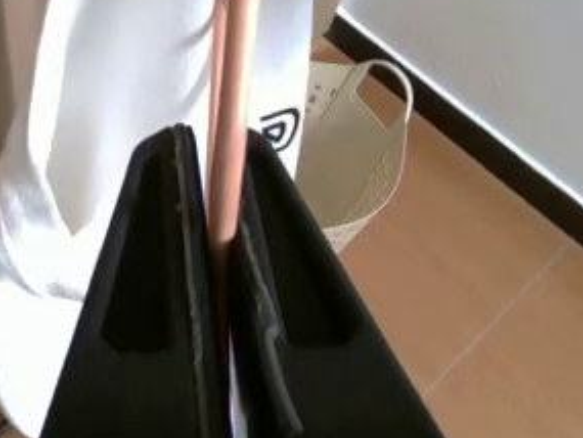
between the point at (x=369, y=37) and the point at (x=565, y=355) which is further from camera -> The point at (x=369, y=37)
Find out if the point at (x=522, y=179) is farther than 300 centimetres from the camera -> No
Distance from the point at (x=401, y=217) to the point at (x=524, y=54)? Don't use digits. -> Forty-three centimetres
